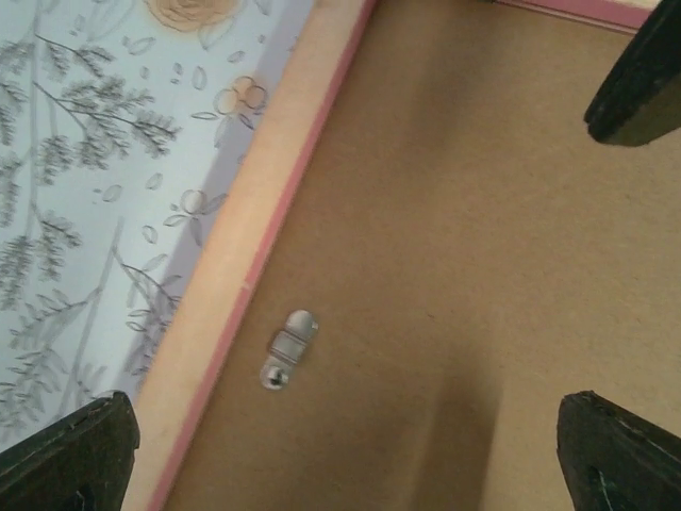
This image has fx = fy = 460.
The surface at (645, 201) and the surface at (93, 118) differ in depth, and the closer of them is the surface at (645, 201).
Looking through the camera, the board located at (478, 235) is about 0.13 meters away.
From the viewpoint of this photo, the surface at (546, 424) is 0.12 meters away.
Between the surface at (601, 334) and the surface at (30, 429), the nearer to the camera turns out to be the surface at (601, 334).
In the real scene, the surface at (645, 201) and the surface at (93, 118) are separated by 0.18 meters, point to point.
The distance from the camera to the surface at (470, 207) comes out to 0.13 meters.
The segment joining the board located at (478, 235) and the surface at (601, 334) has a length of 0.04 meters.
